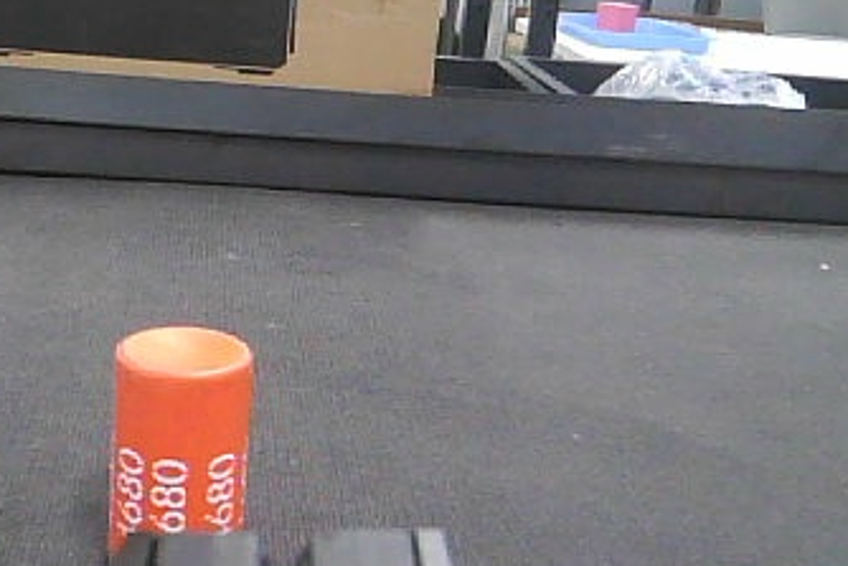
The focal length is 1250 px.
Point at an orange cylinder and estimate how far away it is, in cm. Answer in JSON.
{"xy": [184, 376], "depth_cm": 39.5}
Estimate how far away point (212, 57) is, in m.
0.901
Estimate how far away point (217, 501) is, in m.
0.412
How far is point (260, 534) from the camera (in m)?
0.453
